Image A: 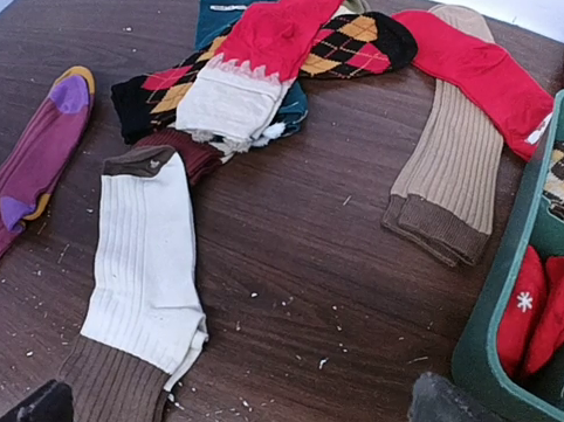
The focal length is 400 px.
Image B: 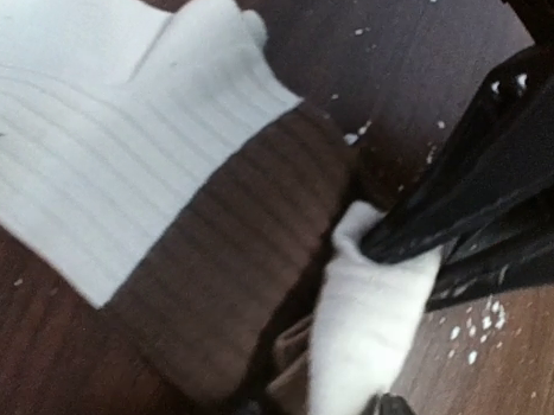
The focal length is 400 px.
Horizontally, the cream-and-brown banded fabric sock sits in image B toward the left.
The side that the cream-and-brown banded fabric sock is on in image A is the left.
